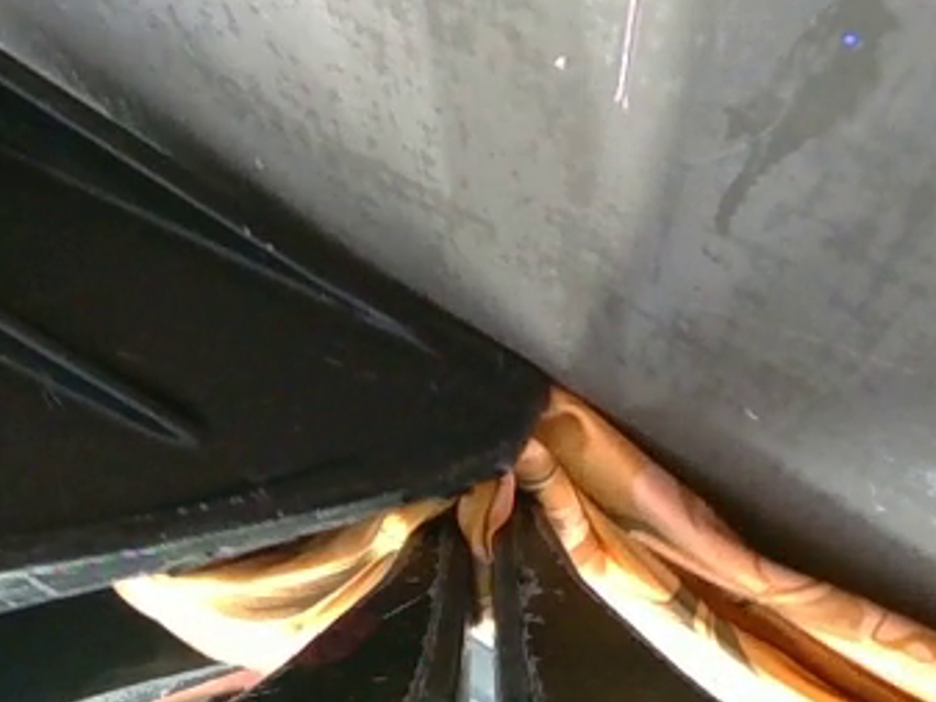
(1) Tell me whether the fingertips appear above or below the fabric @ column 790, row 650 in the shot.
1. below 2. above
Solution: 2
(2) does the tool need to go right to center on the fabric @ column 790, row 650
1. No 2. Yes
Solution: 2
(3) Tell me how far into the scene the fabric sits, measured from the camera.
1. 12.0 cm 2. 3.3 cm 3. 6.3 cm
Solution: 1
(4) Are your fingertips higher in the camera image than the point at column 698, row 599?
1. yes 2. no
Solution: 1
